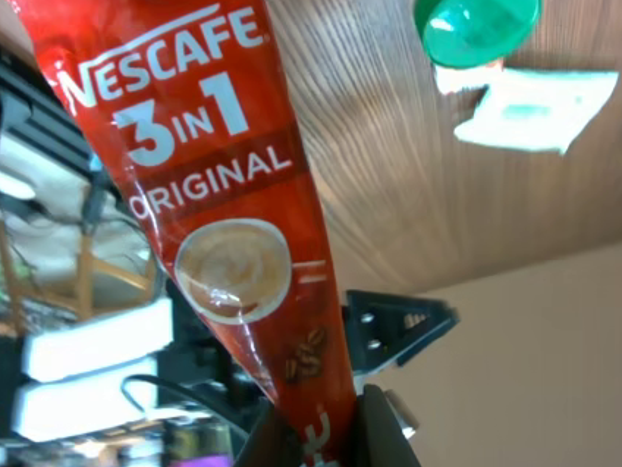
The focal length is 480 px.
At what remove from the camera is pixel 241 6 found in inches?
2.58

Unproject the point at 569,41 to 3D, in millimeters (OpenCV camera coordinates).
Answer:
(217, -160, 388)

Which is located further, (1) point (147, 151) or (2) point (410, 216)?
(2) point (410, 216)

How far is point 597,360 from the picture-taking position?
79.7 centimetres

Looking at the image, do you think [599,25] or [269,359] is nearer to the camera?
[269,359]

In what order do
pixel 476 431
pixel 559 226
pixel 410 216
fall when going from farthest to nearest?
pixel 476 431 > pixel 559 226 > pixel 410 216

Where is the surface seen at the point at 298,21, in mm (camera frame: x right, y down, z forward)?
(-8, -151, 343)

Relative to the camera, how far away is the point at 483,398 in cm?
84.5

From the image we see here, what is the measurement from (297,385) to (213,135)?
0.141 feet

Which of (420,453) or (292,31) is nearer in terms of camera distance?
(292,31)

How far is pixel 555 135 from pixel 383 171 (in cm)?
17.6

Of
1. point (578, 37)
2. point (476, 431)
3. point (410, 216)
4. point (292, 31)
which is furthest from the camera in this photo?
point (476, 431)

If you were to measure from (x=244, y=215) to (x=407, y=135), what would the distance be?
42.4 cm

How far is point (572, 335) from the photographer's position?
824 millimetres

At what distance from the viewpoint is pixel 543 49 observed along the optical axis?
39.3 centimetres

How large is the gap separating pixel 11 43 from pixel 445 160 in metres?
0.404

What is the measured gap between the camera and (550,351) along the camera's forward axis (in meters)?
0.830

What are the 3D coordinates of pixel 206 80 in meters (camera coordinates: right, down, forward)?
(-0.015, -0.022, 0.069)

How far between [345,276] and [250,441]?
74.1 cm

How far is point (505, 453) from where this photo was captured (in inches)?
31.54

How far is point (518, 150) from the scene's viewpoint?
525mm

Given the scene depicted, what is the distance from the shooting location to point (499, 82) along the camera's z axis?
1.315 ft

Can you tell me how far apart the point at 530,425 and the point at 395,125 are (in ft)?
2.085
